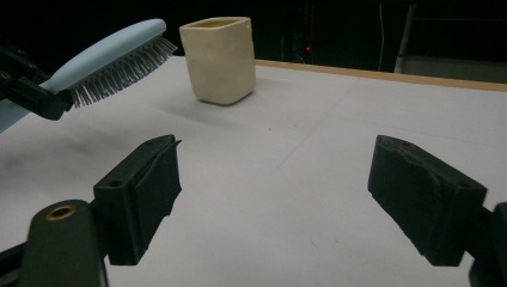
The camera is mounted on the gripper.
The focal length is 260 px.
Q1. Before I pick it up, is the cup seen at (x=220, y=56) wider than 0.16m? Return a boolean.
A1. false

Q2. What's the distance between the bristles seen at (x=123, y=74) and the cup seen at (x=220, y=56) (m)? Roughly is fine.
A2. 0.13

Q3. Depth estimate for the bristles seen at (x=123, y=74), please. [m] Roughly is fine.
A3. 0.25

